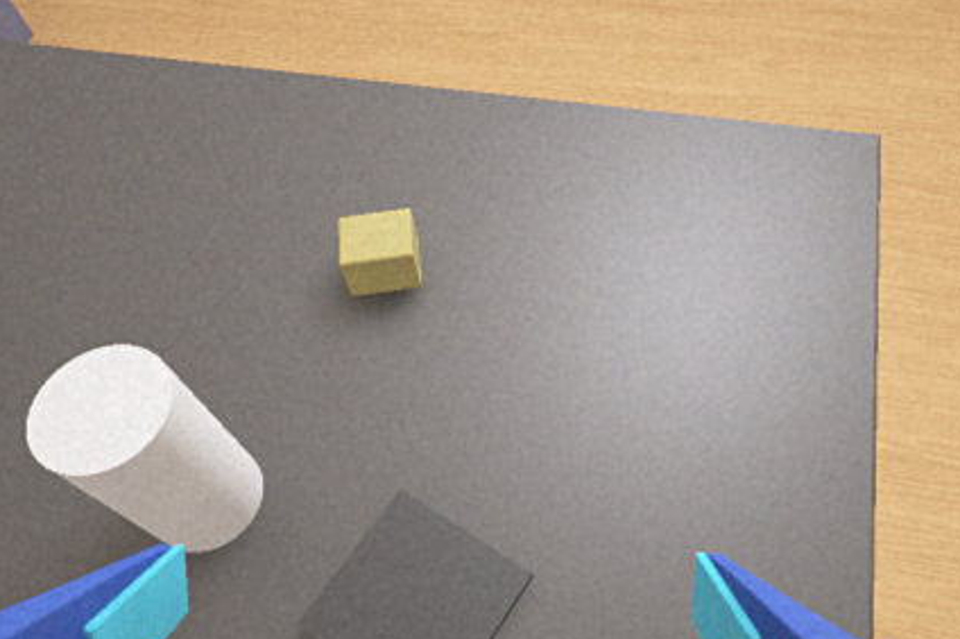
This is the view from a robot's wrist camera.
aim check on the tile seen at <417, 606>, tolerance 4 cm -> no
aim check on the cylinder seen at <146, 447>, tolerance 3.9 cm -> no
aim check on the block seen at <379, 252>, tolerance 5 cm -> no
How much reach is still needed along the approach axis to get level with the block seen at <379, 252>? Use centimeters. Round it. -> 17
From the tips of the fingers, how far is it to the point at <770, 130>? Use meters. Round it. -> 0.28
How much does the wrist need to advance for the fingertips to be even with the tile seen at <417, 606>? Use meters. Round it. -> 0.09
